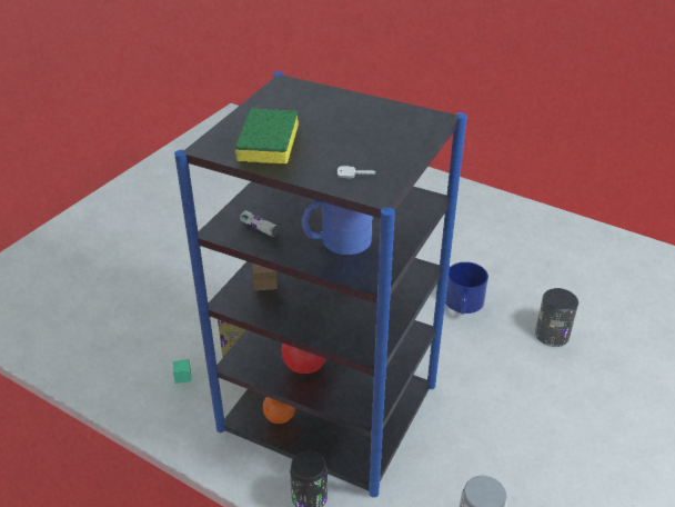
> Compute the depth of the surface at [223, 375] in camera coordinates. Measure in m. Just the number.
1.40
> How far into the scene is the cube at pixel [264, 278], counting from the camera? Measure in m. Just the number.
1.33
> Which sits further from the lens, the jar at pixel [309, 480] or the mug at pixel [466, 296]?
mug
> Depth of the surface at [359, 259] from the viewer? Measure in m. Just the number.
1.17
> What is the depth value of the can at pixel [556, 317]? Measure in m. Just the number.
1.62
